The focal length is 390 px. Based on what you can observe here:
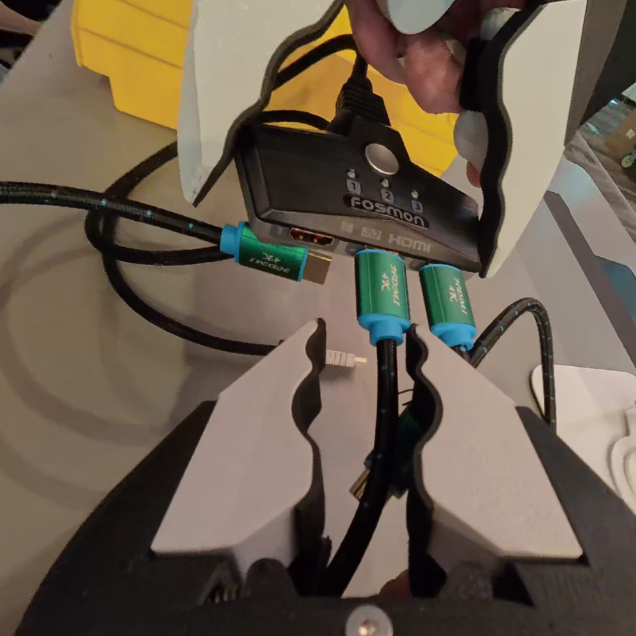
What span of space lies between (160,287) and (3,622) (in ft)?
0.561

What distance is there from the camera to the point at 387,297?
0.127 meters

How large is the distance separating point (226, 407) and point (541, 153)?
0.139m

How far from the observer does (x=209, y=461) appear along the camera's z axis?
7.8 cm

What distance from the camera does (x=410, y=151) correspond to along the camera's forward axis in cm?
35.0

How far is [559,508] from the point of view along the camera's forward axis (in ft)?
0.199

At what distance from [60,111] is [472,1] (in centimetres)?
29.5

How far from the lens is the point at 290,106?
0.330 meters

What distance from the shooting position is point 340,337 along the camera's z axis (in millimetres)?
275

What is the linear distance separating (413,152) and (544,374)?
226mm

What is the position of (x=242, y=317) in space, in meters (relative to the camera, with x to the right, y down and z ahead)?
(-0.046, 0.002, 0.261)

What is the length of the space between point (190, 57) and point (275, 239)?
0.054 meters

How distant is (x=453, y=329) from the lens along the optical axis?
0.132 metres

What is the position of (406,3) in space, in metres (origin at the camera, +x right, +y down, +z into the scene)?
(0.032, -0.106, 0.144)

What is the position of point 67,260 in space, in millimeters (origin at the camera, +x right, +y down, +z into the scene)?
(-140, -30, 249)

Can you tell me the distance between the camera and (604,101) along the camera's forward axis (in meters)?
0.909

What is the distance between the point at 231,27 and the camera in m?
0.123

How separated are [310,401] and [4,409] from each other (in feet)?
0.537
